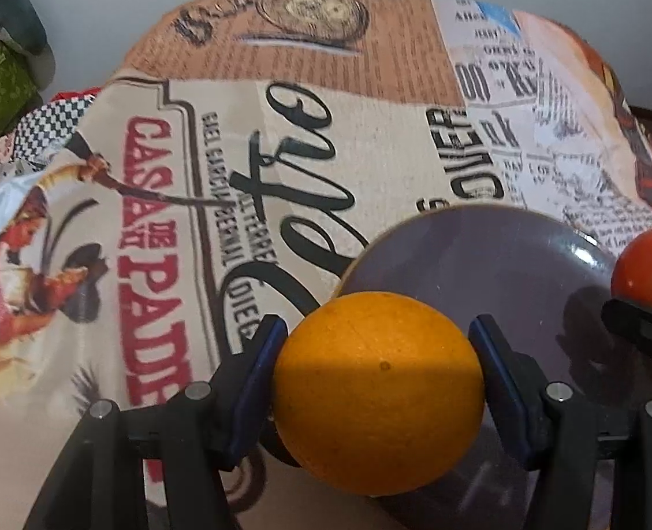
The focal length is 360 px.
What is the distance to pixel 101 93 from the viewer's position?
226mm

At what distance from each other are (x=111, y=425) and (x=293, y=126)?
24.6cm

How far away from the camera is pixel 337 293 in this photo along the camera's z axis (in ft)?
0.546

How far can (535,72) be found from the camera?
11.53 inches

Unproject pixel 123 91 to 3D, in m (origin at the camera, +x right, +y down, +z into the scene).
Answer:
(-0.176, -0.136, 0.236)

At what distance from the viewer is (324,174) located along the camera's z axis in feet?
0.805

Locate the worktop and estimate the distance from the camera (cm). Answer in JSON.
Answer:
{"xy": [321, 147], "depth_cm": 25.8}

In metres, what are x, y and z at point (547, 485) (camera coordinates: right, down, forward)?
(0.037, 0.041, 0.046)

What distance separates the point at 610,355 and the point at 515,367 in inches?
4.90

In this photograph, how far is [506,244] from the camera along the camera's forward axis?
0.184 meters

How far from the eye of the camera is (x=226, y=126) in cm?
25.6

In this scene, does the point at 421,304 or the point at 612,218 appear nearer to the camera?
the point at 421,304

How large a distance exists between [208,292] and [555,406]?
0.165 m

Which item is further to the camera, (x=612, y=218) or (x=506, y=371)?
(x=612, y=218)

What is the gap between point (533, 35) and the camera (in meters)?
0.312

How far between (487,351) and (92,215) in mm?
230

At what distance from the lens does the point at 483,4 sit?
339mm

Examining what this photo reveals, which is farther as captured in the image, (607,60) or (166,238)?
(607,60)
